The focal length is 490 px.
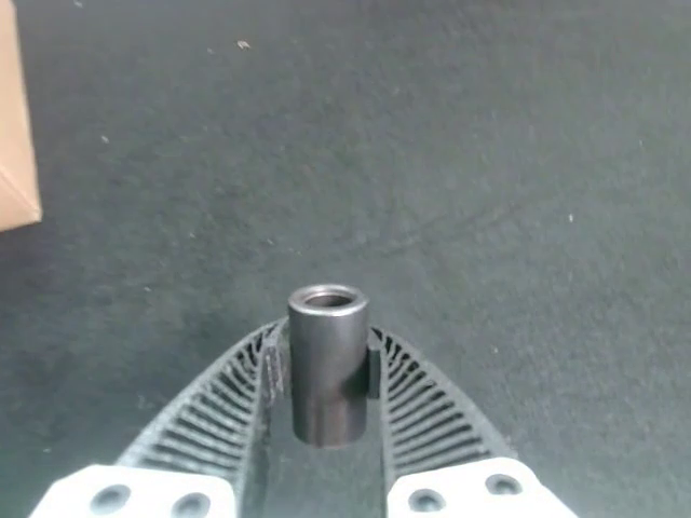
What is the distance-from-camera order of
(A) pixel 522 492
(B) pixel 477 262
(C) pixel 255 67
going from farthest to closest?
(C) pixel 255 67 → (B) pixel 477 262 → (A) pixel 522 492

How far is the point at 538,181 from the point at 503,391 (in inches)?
4.01

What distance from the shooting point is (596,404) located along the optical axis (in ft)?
0.578

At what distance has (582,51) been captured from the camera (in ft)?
0.904

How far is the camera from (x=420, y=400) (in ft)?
0.322

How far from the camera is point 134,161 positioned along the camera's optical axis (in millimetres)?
226

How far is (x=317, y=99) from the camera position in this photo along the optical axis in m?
0.249

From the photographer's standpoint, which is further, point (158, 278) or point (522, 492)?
point (158, 278)

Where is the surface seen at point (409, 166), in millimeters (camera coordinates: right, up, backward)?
(32, 40, -230)

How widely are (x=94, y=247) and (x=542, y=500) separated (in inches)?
7.40

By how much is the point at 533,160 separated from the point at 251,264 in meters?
0.142

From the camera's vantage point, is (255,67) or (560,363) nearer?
(560,363)

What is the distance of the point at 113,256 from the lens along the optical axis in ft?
0.658

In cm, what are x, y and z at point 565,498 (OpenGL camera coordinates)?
(7.3, -8.1, -16.0)

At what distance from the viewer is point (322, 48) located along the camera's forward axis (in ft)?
0.880

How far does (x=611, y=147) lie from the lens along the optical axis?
0.240m

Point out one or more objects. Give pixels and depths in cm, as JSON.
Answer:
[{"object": "dark sleeve", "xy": [326, 325], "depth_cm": 11.3}]

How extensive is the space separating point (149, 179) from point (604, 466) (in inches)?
8.31
